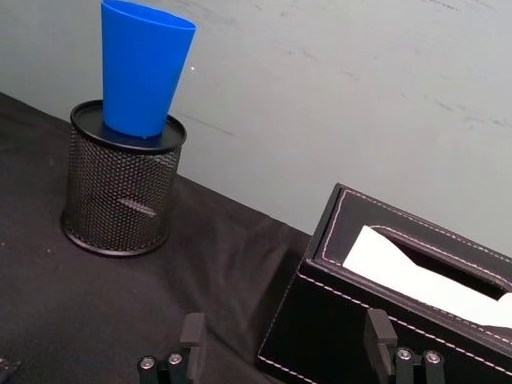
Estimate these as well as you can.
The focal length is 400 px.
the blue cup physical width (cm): 5
